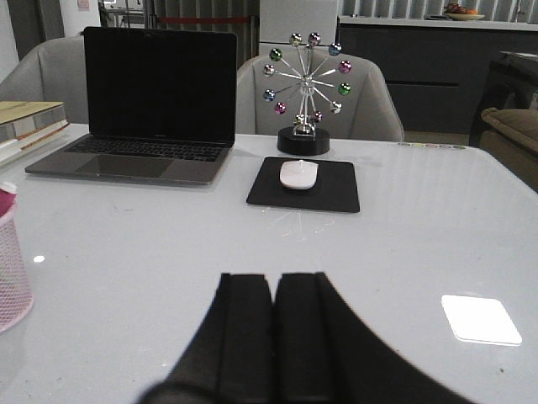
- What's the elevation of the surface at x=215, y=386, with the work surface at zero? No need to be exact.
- approx. 198 millimetres
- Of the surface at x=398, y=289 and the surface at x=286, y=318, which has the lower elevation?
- the surface at x=398, y=289
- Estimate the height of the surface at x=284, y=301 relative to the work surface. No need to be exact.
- approx. 193 millimetres
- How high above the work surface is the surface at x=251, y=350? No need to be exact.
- approx. 196 millimetres
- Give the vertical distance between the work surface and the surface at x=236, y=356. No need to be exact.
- approx. 196 millimetres
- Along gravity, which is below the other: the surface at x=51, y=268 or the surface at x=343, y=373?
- the surface at x=51, y=268
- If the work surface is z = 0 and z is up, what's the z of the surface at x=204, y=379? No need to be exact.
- approx. 197 millimetres
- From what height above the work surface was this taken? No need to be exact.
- approx. 261 millimetres
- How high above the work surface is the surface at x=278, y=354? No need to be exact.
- approx. 194 millimetres
